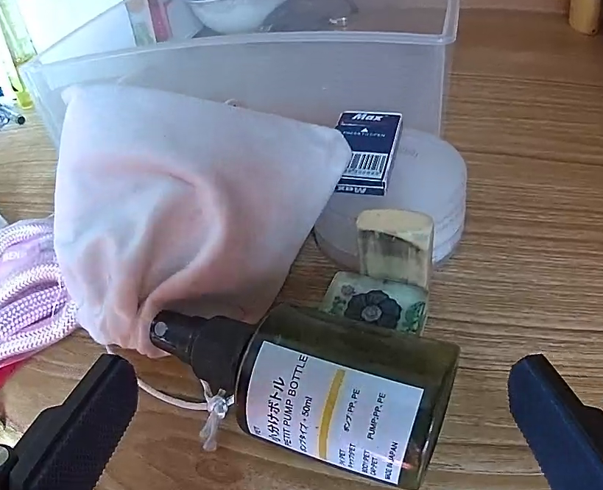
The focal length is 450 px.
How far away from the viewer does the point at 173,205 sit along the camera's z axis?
5.25 inches

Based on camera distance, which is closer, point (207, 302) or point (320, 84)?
point (207, 302)

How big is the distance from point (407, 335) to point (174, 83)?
0.172m

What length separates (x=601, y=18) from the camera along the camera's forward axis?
1.047ft

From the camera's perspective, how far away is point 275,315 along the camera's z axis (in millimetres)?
123

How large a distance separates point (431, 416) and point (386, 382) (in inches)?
0.54

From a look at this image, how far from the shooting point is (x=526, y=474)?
11.0 cm

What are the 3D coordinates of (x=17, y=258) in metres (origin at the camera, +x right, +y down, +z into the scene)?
(-0.129, 0.007, 0.177)

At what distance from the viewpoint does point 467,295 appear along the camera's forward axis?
16.0 cm

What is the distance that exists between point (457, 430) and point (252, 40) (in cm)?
17.1

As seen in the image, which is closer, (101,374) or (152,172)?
(101,374)

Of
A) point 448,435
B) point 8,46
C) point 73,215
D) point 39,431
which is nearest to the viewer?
point 39,431

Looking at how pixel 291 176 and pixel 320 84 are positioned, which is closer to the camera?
pixel 291 176

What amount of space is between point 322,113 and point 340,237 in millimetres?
68

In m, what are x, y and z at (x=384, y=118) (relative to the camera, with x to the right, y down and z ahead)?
(0.035, -0.054, 0.186)

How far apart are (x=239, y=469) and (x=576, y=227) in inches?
6.49

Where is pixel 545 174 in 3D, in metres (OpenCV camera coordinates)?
(0.120, -0.035, 0.200)

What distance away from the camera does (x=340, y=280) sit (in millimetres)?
157

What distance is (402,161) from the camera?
169 mm

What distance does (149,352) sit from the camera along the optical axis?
0.149 meters

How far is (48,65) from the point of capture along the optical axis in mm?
228

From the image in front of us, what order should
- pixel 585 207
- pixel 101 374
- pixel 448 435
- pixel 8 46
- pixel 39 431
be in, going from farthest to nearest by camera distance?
pixel 8 46 → pixel 585 207 → pixel 448 435 → pixel 101 374 → pixel 39 431

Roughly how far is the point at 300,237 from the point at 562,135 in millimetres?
170
